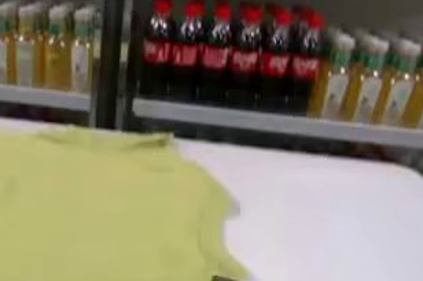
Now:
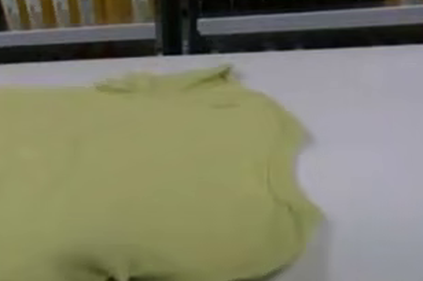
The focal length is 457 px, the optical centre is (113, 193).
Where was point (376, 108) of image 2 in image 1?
[290, 217]
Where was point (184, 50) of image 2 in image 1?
[118, 126]
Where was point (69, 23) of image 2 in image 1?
[5, 81]
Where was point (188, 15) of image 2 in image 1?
[125, 95]
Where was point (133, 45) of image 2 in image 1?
[67, 114]
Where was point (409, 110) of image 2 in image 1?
[322, 223]
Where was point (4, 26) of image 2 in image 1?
out of view
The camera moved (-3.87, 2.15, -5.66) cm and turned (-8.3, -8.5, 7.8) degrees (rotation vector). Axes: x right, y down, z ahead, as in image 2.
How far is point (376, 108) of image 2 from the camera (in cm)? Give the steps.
In image 1: (290, 217)
Lens distortion: small
Without the rotation = (290, 217) rotated by (8.3, 8.5, -7.8) degrees = (372, 119)
Shift in y = 119 - 108 = 11 px
Pixels from centre = 119 - 193 = -74 px
Depth = (focal length · move down - pixels from centre · move ahead) / shift = (457 · 2.15 - (-74) · (-5.66)) / 11 = (982.55 - 418.84) / 11 = 563.71 / 11 = 51.2 cm
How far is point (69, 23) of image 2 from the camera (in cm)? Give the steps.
In image 1: (5, 81)
Lens distortion: small
Without the rotation = (5, 81) rotated by (8.3, 8.5, -7.8) degrees = (52, 24)
Shift in x = 52 - 69 = -17 px
Pixels from centre = 52 - 113 = -61 px
Depth = (focal length · move right - pixels from centre · move ahead) / shift = (457 · (-3.87) - (-61) · (-5.66)) / (-17) = (-1768.59 - 345.26) / (-17) = -2113.85 / (-17) = 124.3 cm
